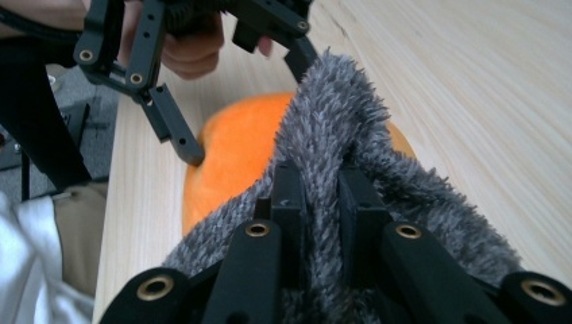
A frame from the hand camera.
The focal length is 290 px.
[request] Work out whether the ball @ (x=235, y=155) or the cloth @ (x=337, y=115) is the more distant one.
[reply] ball
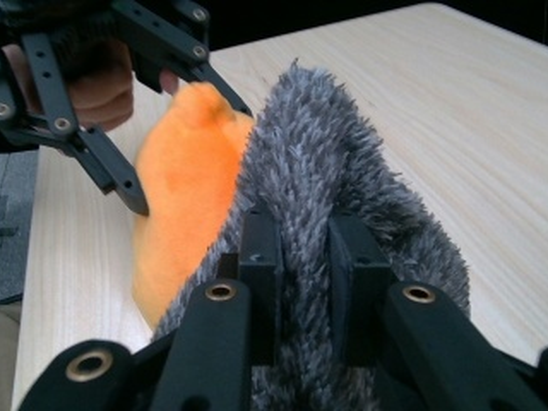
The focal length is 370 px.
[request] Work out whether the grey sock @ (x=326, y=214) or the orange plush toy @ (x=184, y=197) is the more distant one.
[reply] orange plush toy
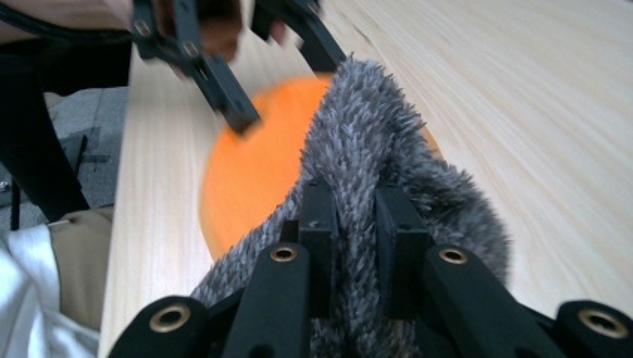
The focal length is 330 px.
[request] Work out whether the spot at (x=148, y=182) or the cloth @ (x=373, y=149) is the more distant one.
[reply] spot at (x=148, y=182)
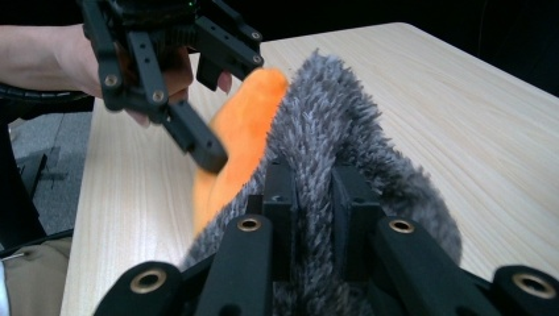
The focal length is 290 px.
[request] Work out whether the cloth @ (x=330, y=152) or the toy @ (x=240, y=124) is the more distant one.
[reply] toy
